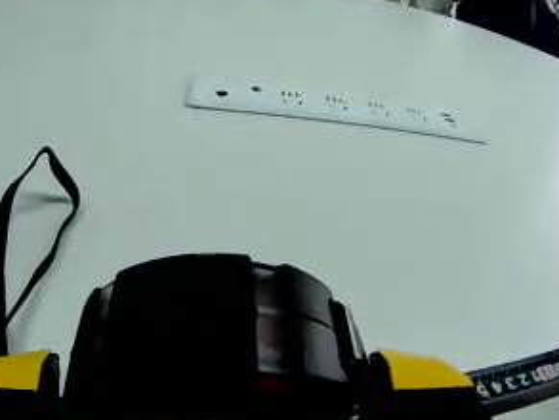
Q: Depth of the white worktop near (x=266, y=170) from the viewer in cm? Answer in a sentence.
A: Measured from the camera, the white worktop near (x=266, y=170) is 26.3 centimetres away.
Q: How far does the tape measure near (x=210, y=342) lie from the point of view of this shot in cm? Answer in a sentence.
A: From the lens, the tape measure near (x=210, y=342) is about 8.1 centimetres away.
Q: Which is the more distant of the spot at (x=420, y=256) and the spot at (x=489, y=340)? Answer in a sentence.
A: Depth comparison of the spot at (x=420, y=256) and the spot at (x=489, y=340): the farther is the spot at (x=420, y=256).
Q: The spot at (x=126, y=48) — depth in cm? Answer in a sentence.
A: Looking through the camera, the spot at (x=126, y=48) is about 37.5 centimetres away.
Q: Judge whether the spot at (x=63, y=67) lies more than 16 centimetres away from the camera. True or false?
A: True.
Q: Of the spot at (x=170, y=60) and the spot at (x=151, y=111), which has the smaller depth? Answer in a sentence.
A: Of the spot at (x=170, y=60) and the spot at (x=151, y=111), the camera is closer to the spot at (x=151, y=111).
